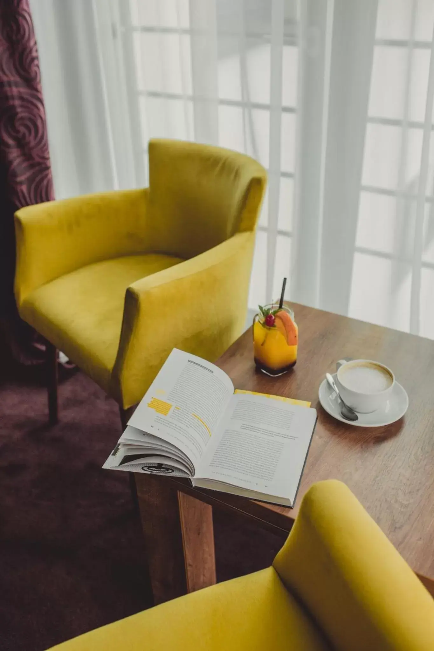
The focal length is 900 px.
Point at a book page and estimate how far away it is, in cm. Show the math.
Position in the image: (184, 403)
Edges: (168, 442), (203, 360)
Apparent size = √((203 - 168)² + (442 - 360)²) = 89 px
True size ≈ 14.8 cm
Distance = focal length × true size / apparent size = 900 × 14.8 / 89 = 149.7 cm
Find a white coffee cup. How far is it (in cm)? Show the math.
Position in the image: (364, 384)
Edges: (336, 373), (389, 395)
Apparent size = √((389 - 336)² + (395 - 373)²) = 57 px
True size ≈ 9.7 cm
Distance = focal length × true size / apparent size = 900 × 9.7 / 57 = 153.2 cm
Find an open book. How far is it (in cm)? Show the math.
Position in the image: (216, 434)
Edges: (134, 414), (306, 454)
Apparent size = √((306 - 134)² + (454 - 414)²) = 177 px
True size ≈ 28.4 cm
Distance = focal length × true size / apparent size = 900 × 28.4 / 177 = 144.4 cm
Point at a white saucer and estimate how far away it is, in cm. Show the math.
Position in the image: (367, 418)
Edges: (320, 403), (406, 411)
Apparent size = √((406 - 320)² + (411 - 403)²) = 86 px
True size ≈ 14.5 cm
Distance = focal length × true size / apparent size = 900 × 14.5 / 86 = 151.7 cm
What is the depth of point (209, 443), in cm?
145.9
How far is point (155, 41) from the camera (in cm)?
223.7
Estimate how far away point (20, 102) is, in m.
2.227
